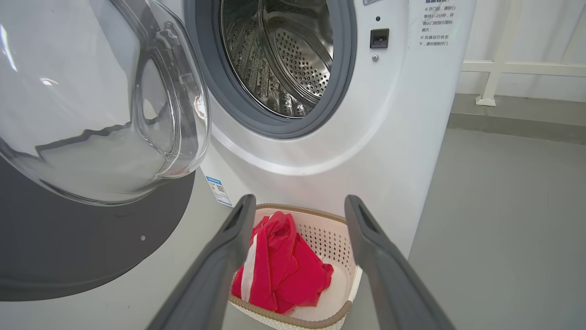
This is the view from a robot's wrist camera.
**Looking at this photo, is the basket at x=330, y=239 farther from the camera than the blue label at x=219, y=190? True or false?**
False.

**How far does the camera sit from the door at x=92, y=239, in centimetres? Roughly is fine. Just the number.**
26

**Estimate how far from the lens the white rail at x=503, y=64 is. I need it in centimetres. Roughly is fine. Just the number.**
89

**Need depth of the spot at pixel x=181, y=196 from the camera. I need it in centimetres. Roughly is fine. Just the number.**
41

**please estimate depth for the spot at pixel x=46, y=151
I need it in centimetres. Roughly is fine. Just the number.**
20

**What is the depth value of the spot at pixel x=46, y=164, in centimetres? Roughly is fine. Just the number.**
20

